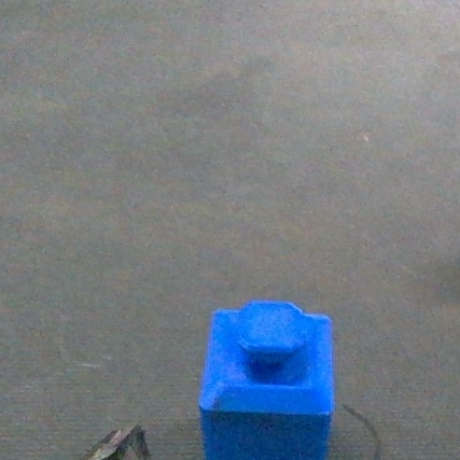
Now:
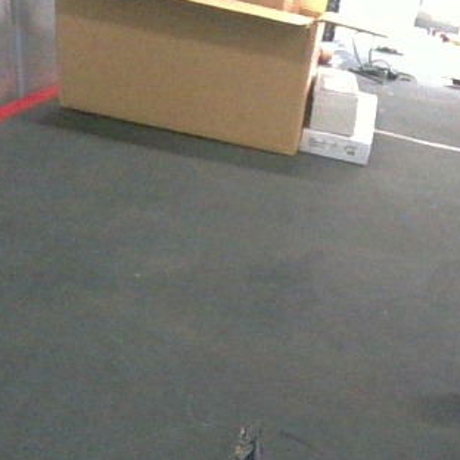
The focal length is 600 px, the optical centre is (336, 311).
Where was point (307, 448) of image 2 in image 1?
hidden
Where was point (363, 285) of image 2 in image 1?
[330, 100]
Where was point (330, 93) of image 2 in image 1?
out of view
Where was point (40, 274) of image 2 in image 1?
out of view
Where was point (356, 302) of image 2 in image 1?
[321, 128]
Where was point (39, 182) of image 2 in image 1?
out of view
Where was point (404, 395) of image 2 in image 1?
[407, 265]
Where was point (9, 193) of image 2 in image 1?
out of view
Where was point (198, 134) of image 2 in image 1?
out of view
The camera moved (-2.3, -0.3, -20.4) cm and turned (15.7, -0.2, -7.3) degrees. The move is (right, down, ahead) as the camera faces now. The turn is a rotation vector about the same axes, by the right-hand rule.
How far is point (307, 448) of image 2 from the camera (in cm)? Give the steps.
Match in image 1: hidden, so can't triangulate
Depth ≈ 47.7 cm
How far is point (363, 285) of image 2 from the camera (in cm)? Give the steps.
Match in image 1: (330, 100)
Lens distortion: small
Corrected for the turn = (330, 100) rotated by (-15.7, 0.2, 7.3) degrees = (348, 273)
Shift in x = 348 - 363 = -15 px
Pixels from centre = 348 - 336 = 12 px
Depth = (focal length · move right - pixels from centre · move ahead) / shift = (600 · (-2.3) - 12 · (-20.4)) / (-15) = (-1380 - (-244.8)) / (-15) = -1135.2 / (-15) = 75.7 cm
